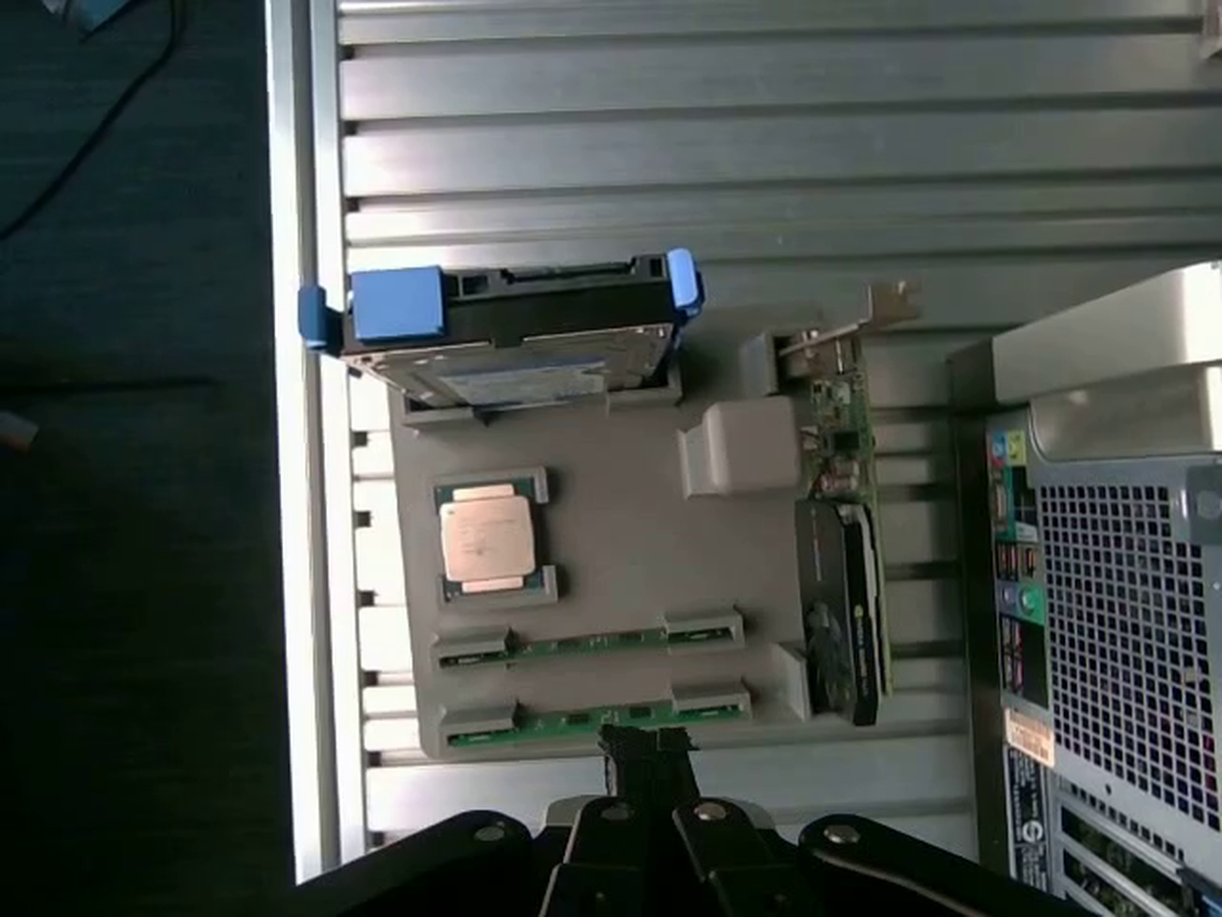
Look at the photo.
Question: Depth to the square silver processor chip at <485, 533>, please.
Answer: 35.5 centimeters

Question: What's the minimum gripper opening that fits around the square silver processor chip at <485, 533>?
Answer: 4.2 centimeters

